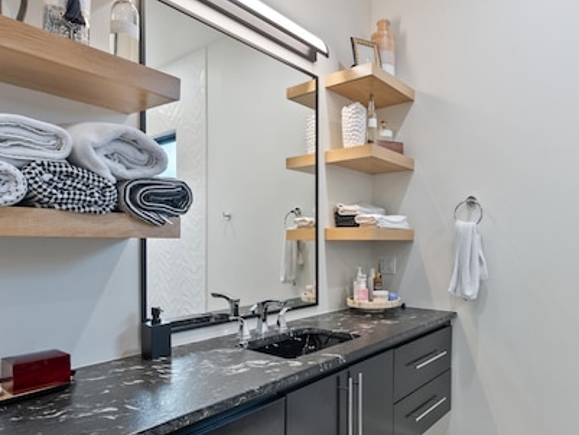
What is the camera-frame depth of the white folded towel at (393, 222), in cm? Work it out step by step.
Opposite edges: (375, 223), (409, 223)
Real span across the line of sight ≈ 18.8 cm
Span in the image = 409 − 375 = 34 px
Focal length ≈ 430 px
Distance = focal length × real span / span in the image = 430 × 18.8 / 34 = 237.8 cm
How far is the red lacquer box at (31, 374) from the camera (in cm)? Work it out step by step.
Opposite edges: (0, 377), (71, 366)
Real span across the line of sight ≈ 18.9 cm
Span in the image = √((71 − 0)² + (377 − 366)²) = 72 px
Distance = focal length × real span / span in the image = 430 × 18.9 / 72 = 112.9 cm
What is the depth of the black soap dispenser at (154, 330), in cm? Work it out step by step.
Opposite edges: (156, 306), (156, 359)
Real span across the line of sight ≈ 17.9 cm
Span in the image = 359 − 306 = 53 px
Distance = focal length × real span / span in the image = 430 × 17.9 / 53 = 145.2 cm
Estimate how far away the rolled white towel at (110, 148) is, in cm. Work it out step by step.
Opposite edges: (69, 156), (167, 156)
Real span across the line of sight ≈ 27.1 cm
Span in the image = 167 − 69 = 98 px
Distance = focal length × real span / span in the image = 430 × 27.1 / 98 = 118.9 cm
